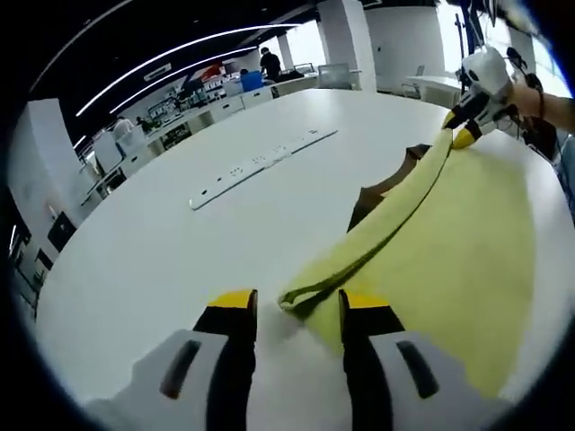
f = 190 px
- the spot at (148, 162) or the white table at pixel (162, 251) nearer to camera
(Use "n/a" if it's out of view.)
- The white table at pixel (162, 251).
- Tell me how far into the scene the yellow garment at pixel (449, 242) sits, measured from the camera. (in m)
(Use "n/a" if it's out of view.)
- Approximately 0.120 meters.
